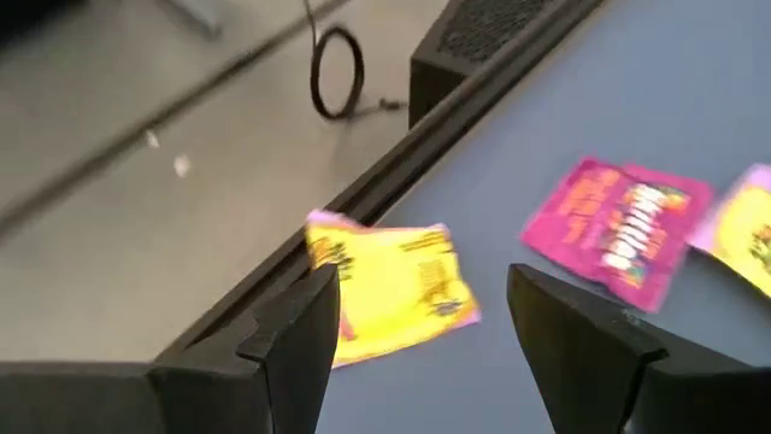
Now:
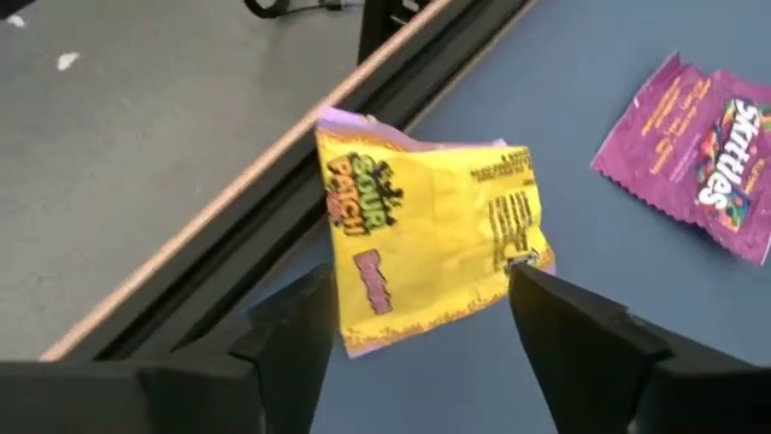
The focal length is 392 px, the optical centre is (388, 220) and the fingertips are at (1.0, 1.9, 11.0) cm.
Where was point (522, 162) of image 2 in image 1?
[438, 238]
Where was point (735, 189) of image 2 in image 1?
[639, 254]
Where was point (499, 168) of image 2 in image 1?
[419, 242]
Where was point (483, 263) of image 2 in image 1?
[416, 307]
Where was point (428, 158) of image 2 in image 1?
[369, 238]
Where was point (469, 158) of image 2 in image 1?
[397, 237]
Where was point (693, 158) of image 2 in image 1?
[598, 230]
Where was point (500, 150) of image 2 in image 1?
[422, 231]
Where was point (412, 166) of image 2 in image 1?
[360, 243]
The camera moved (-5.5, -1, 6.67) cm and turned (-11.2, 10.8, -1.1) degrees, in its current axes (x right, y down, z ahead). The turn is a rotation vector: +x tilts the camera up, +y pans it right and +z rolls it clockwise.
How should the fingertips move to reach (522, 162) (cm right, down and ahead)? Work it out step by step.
Match in image 1: (438, 238)
Lens distortion: small
With the camera's turn undone = (438, 238) rotated by (11.2, -10.8, 1.1) degrees = (364, 161)
Parallax in x = 364 − 522 = -158 px
Pixels from centre = 364 − 388 = -24 px
Depth = (focal length × move right − pixels from centre × move ahead) / parallax = (392 × (-5.5) − (-24) × 6.67) / (-158) = (-2156 − (-160.08)) / (-158) = -1995.92 / (-158) = 12.6 cm
Right of the camera = (x − centre x) × depth / focal length = (522 − 388) × 12.6 / 392 = 4.3 cm
Down from the camera = (y − centre y) × depth / focal length = (162 − 220) × 12.6 / 392 = -1.9 cm
From the fingertips = (right, down, depth) − fingertips = (4.3, -1.9, 12.6) − (1.0, 1.9, 11.0) = (3.3, -3.8, 1.6) cm
Between the fingers? no
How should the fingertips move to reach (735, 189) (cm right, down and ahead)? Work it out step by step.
Match in image 1: (639, 254)
Lens distortion: small
With the camera's turn undone = (639, 254) rotated by (11.2, -10.8, 1.1) degrees = (545, 181)
Parallax in x = 545 − 735 = -190 px
Pixels from centre = 545 − 388 = 157 px
Depth = (focal length × move right − pixels from centre × move ahead) / parallax = (392 × (-5.5) − 157 × 6.67) / (-190) = (-2156 − 1047.19) / (-190) = -3203.19 / (-190) = 16.9 cm
Right of the camera ≈ 15.2 cm
Down from the camera ≈ -1.4 cm
From the fingertips = (right, down, depth) − fingertips = (15.2, -1.4, 16.9) − (1.0, 1.9, 11.0) = (14.2, -3.3, 5.9) cm
Between the fingers? no
